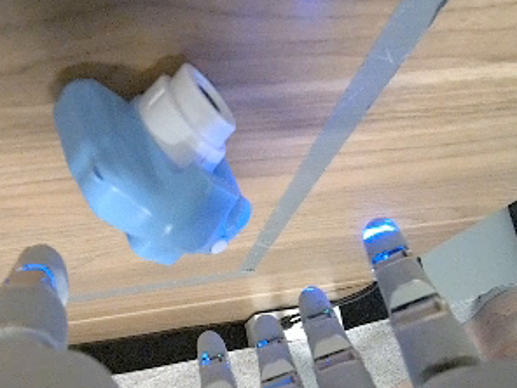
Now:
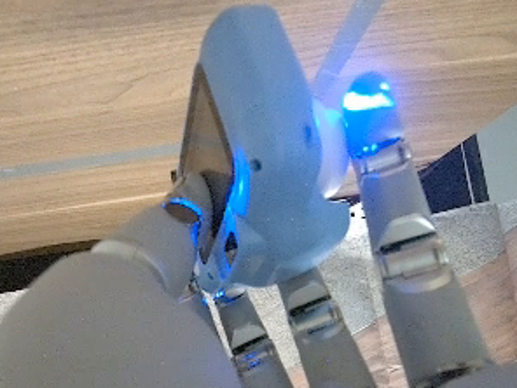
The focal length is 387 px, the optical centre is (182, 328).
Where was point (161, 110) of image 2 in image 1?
[120, 270]
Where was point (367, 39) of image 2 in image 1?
[290, 225]
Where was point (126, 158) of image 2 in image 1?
[94, 296]
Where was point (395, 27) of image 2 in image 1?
[311, 218]
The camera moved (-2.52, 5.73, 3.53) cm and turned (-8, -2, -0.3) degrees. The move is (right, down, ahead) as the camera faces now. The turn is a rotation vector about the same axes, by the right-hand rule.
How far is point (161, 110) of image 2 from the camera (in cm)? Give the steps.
Same point in image 1: (120, 270)
Lens distortion: small, but non-square pixels can throw off triangulation
Depth ≈ 29.1 cm
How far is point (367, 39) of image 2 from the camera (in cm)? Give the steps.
Same point in image 1: (290, 225)
Lens distortion: small, but non-square pixels can throw off triangulation
Depth ≈ 25.1 cm
